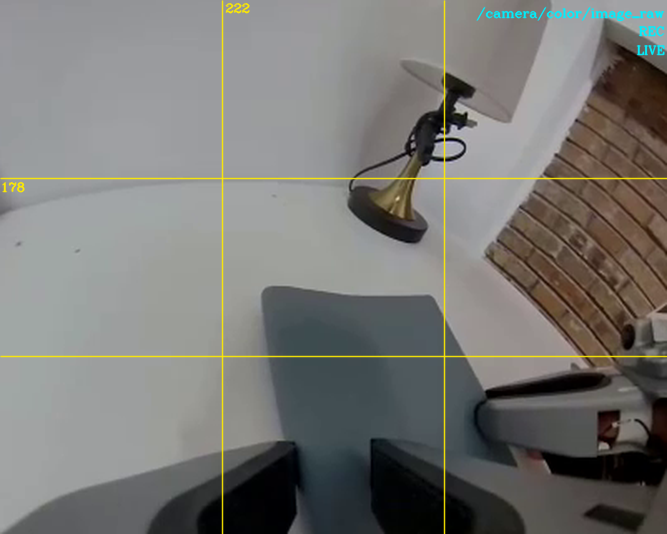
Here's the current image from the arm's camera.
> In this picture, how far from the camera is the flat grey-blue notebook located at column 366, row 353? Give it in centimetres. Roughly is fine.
15 cm
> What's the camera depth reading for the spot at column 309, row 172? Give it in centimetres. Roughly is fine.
39 cm
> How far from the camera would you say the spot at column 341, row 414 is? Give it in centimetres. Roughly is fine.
12 cm
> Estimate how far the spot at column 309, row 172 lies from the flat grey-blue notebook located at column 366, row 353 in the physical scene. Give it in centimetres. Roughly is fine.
32 cm
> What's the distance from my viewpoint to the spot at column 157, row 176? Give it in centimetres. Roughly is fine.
26 cm
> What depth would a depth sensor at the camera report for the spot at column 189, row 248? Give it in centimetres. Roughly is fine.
19 cm
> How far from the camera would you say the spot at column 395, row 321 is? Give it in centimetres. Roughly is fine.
19 cm
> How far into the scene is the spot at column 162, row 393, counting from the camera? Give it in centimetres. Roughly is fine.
10 cm
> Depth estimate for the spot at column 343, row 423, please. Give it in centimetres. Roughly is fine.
12 cm
